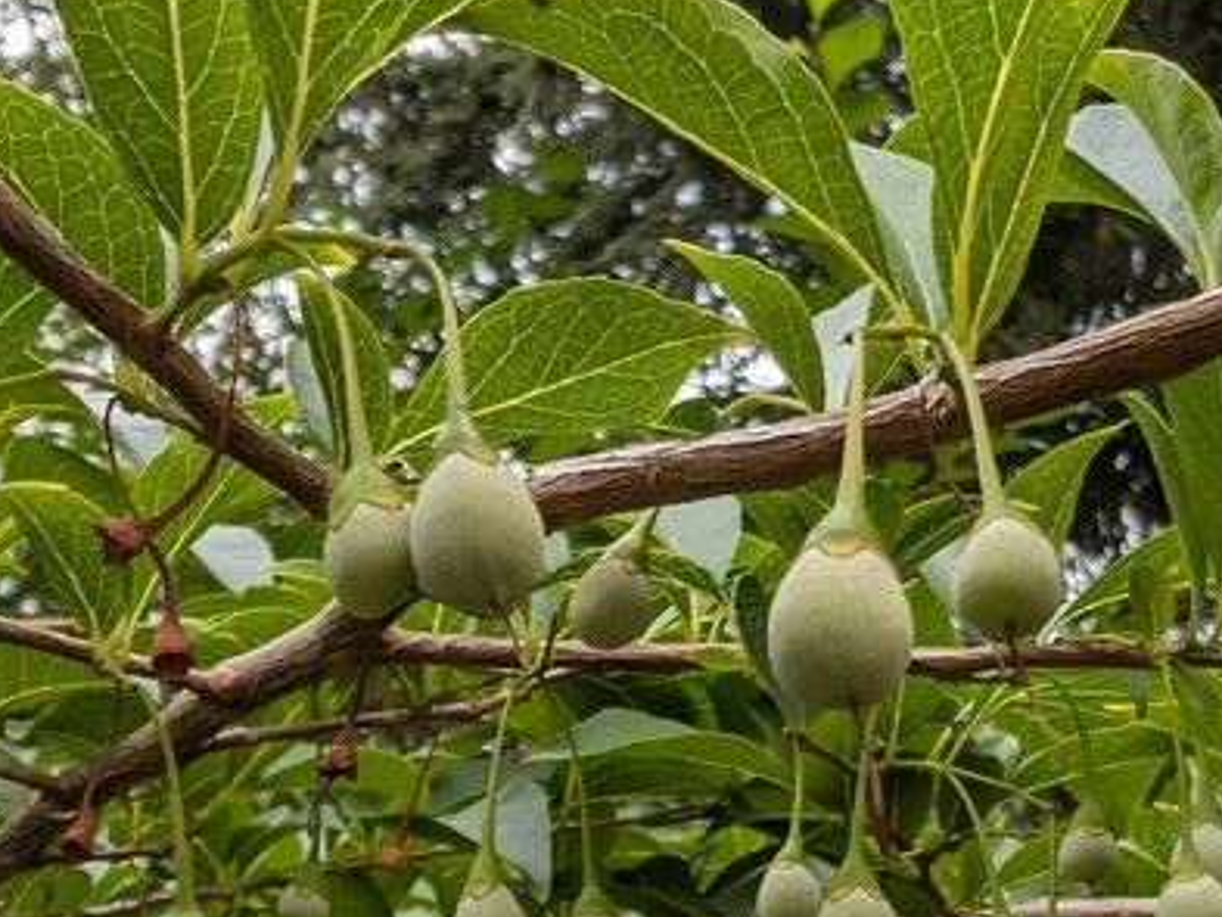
<question>Checking: how far is the green unripe fruit near column 837, row 626 from my camera right now? A rough figure will do. Say it as you would aloud.</question>
<answer>nine inches</answer>
<question>Looking at this photo, what's the depth of the stem near column 977, row 430? A rough figure will do. Say it as you would aloud.</question>
<answer>nine inches</answer>
<question>How far is the point at column 940, row 38 from where the picture was taken? A rough figure will do. Say it as you would aloud.</question>
<answer>ten inches</answer>
<question>How far off is the point at column 1170, row 194 from whoever took this picture? A rough figure will do. Say it as you would aloud.</question>
<answer>thirteen inches</answer>
<question>What is the true 3D distance from the stem near column 977, row 430 to the green unripe fruit near column 837, row 626? A rough figure will do. Say it as you would aloud.</question>
<answer>one inch</answer>
<question>Determine the distance from the point at column 673, row 470 to the point at column 1170, row 194. A rough figure will do. Say it as you would aloud.</question>
<answer>three inches</answer>
<question>please estimate depth for the point at column 673, row 470
A rough figure will do. Say it as you would aloud.</question>
<answer>ten inches</answer>
